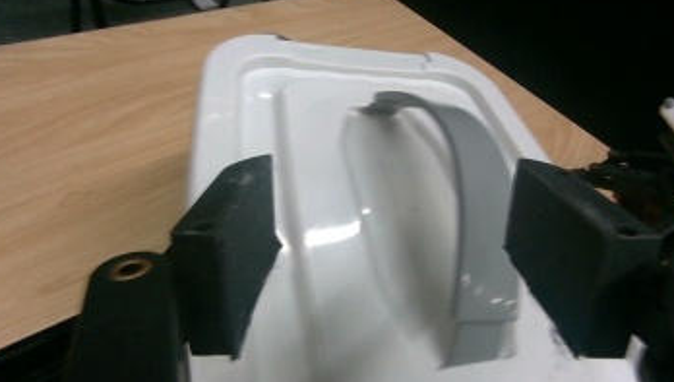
**How far off is the surface at 4,90 from whoever took this picture? Answer in cm. Format: JSON**
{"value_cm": 34.6}

**How far off is the surface at 566,80 from whoever took this picture? Answer in cm. Format: JSON**
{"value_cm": 62.9}

**How far off is the surface at 277,66 from whoever took this picture? Answer in cm. Format: JSON**
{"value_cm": 21.7}

